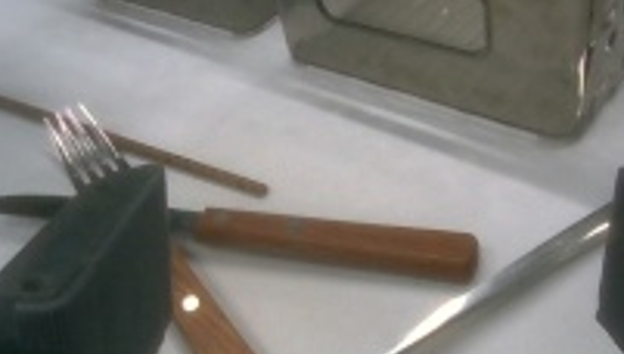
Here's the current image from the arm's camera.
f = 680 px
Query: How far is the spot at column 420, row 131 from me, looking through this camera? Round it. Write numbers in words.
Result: twenty-eight centimetres
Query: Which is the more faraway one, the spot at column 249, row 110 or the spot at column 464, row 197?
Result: the spot at column 249, row 110
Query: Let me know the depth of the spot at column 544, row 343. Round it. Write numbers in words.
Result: twenty centimetres
